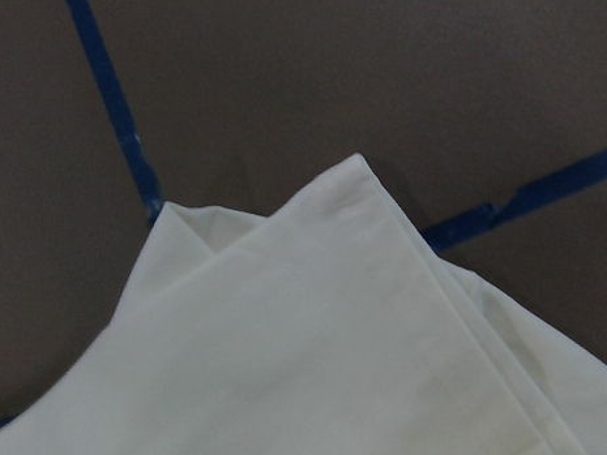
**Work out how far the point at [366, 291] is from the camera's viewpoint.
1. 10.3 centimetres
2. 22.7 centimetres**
2

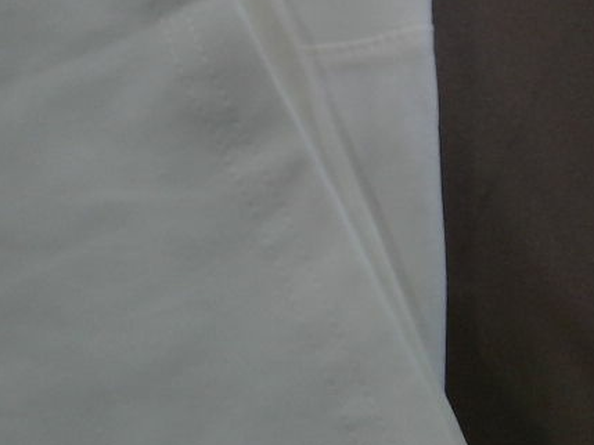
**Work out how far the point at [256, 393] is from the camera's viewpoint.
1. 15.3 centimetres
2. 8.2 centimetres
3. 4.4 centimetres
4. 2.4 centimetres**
1

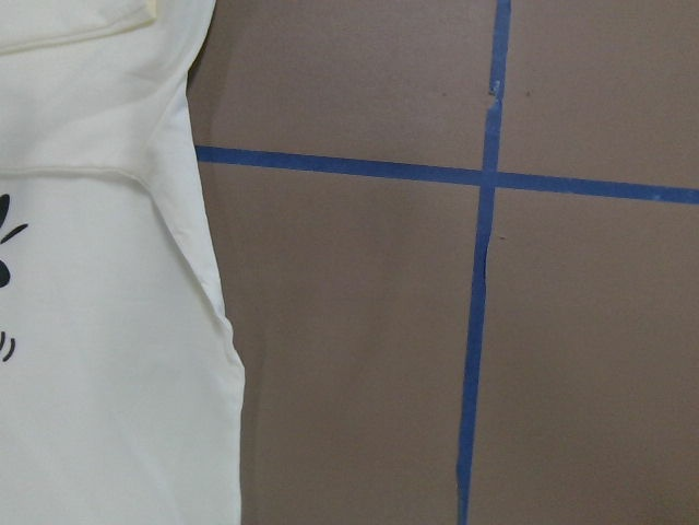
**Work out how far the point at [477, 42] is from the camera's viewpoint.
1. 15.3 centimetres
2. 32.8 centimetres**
2

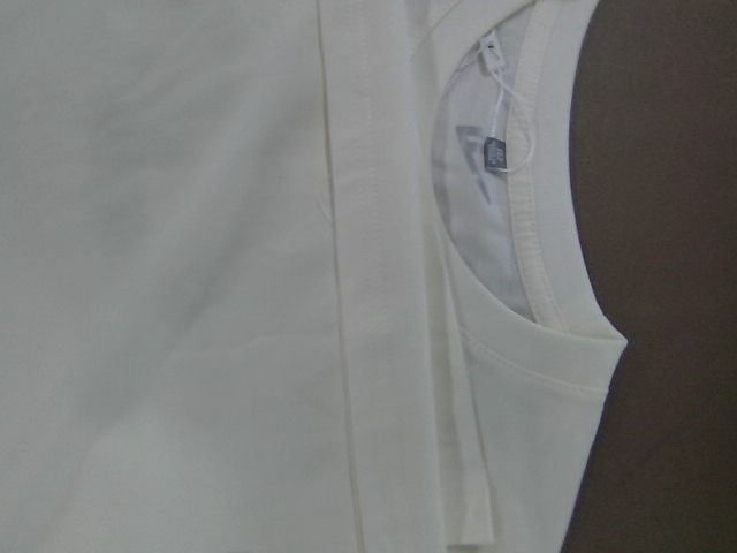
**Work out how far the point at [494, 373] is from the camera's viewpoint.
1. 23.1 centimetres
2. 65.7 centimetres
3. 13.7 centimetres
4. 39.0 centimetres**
1

